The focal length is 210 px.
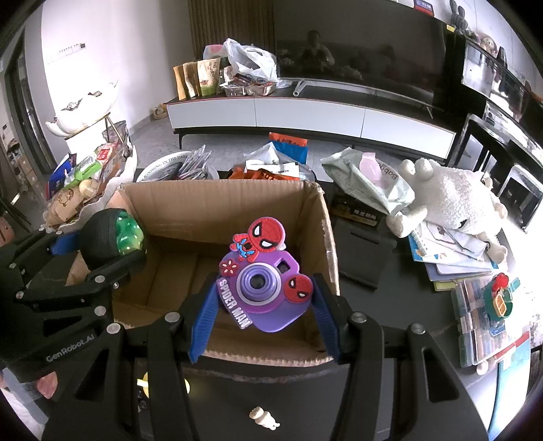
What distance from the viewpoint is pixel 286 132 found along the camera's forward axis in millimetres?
1200

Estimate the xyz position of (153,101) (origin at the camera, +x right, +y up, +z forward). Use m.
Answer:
(-1.517, 1.609, 2.165)

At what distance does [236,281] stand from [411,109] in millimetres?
1520

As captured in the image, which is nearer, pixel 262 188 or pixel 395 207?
pixel 262 188

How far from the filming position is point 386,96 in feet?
3.59

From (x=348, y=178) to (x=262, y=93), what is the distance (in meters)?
1.02

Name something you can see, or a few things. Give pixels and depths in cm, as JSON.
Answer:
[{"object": "empty cardboard box", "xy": [217, 210], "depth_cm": 21.1}]

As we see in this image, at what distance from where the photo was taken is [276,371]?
200 mm

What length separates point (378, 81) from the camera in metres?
1.01

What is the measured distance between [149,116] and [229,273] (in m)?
2.94

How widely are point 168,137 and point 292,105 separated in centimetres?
124.7

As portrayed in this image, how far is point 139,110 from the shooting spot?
198.8 cm

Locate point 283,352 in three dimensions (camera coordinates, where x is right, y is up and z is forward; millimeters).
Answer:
(10, -80, 108)

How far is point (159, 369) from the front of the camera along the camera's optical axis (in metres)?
0.05

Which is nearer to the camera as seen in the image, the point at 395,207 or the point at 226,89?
the point at 395,207

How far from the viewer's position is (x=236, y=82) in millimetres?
1099

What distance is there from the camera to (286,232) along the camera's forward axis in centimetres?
21.8

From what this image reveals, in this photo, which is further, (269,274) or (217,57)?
(217,57)
